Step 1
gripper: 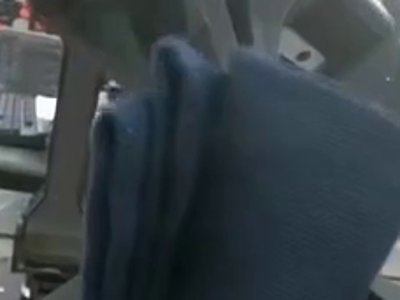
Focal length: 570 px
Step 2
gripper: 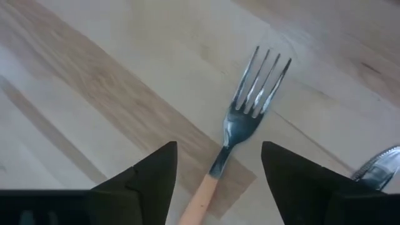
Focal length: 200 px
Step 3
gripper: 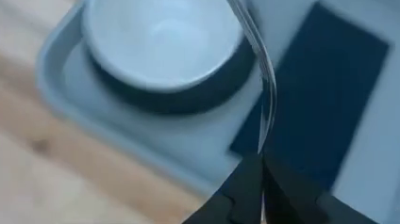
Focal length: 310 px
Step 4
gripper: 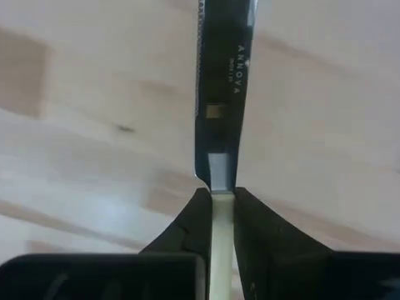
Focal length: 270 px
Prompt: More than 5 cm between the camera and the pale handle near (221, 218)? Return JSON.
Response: {"estimate": true}

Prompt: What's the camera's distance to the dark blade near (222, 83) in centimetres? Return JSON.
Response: {"estimate_cm": 7.6}

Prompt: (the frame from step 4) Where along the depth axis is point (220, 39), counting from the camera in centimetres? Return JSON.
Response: {"estimate_cm": 7.0}

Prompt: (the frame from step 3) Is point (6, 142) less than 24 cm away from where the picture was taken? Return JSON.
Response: {"estimate": false}

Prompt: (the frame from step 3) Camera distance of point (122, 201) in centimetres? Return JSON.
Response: {"estimate_cm": 33.9}

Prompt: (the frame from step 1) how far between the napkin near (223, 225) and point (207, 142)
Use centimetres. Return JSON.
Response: {"estimate_cm": 1.1}

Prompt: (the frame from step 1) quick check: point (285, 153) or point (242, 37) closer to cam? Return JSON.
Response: {"estimate": "point (285, 153)"}

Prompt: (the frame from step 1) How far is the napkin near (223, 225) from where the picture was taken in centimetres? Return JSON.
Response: {"estimate_cm": 7.8}

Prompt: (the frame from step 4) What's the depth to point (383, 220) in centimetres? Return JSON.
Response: {"estimate_cm": 19.4}

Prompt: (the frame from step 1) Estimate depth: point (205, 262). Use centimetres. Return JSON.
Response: {"estimate_cm": 7.9}

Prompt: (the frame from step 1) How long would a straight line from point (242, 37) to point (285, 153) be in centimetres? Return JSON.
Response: {"estimate_cm": 8.9}

